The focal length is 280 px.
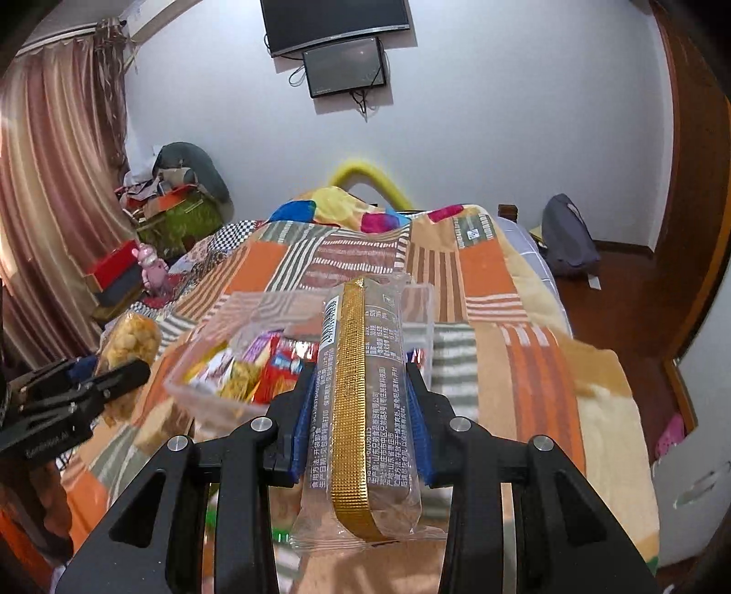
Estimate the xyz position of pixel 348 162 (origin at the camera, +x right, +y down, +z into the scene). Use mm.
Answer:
(-47, -776, 1420)

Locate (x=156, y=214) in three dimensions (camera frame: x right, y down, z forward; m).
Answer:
(-1.169, -0.519, 1.285)

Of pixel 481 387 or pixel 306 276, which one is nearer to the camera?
pixel 481 387

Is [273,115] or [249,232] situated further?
[273,115]

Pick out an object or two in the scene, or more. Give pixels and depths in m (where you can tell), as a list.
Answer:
- pink toy (152, 269): 0.942 m
- dark bag (566, 237): 1.139 m
- long clear-wrapped gold-banded biscuit pack (361, 393)

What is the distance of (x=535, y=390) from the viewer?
21.8 centimetres

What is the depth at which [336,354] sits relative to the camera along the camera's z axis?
10.6 centimetres

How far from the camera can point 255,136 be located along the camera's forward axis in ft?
4.53

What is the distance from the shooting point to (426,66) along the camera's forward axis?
3.269 feet

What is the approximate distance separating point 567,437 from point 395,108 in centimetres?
149.5

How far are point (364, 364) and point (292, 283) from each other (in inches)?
20.03

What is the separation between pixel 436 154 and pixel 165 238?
1.62 meters

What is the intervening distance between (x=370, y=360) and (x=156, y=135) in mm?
2303

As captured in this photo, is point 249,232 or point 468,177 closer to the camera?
point 249,232

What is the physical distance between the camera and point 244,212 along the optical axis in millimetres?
1725

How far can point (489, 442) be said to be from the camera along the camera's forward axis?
0.217 ft

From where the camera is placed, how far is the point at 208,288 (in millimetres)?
647

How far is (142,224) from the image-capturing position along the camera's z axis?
1334 mm
